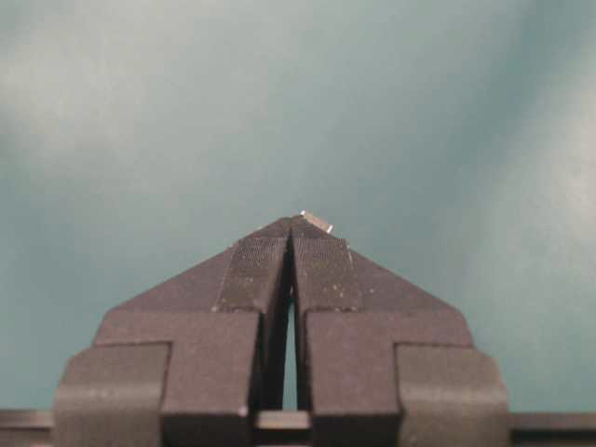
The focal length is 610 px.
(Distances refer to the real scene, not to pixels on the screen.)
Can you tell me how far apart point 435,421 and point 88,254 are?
169 millimetres

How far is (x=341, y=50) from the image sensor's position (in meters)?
0.221

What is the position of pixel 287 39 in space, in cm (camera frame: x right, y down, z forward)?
(-0.3, -7.1, 22.3)

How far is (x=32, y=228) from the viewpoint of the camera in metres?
0.216

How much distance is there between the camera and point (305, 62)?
22.2 cm

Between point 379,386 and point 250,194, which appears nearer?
point 379,386

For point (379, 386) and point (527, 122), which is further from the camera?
point (527, 122)

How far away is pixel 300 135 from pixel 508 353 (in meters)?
0.103

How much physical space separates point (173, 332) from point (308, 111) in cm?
14.9

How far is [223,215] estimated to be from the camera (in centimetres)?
21.6

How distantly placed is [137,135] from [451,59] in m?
0.117

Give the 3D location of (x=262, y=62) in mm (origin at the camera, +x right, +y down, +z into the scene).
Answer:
(-12, -62, 222)

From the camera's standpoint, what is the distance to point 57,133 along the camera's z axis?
0.222 meters

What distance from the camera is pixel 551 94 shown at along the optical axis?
0.216 m

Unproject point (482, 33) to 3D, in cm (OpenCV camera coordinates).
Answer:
(6.8, -7.2, 21.9)

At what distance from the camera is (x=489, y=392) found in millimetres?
74

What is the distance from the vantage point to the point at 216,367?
7.7cm

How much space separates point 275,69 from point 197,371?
0.164 meters

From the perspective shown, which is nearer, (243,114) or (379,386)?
(379,386)

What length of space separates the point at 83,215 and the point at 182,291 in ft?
0.433

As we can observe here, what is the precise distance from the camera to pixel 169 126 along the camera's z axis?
0.221 meters
